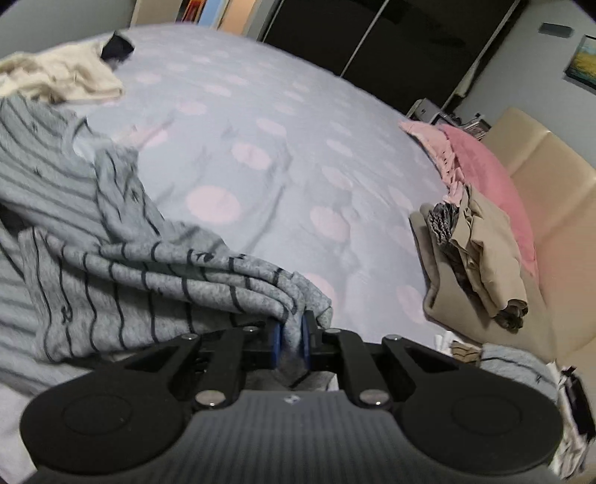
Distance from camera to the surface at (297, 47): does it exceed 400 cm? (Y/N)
N.
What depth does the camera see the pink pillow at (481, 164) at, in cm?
Approximately 84.4 cm.
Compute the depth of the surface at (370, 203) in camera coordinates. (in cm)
Approximately 53.3 cm.
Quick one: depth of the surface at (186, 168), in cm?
Approximately 37.5 cm.
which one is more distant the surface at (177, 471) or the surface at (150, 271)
The surface at (150, 271).
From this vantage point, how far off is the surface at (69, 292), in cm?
Approximately 14.6 cm.
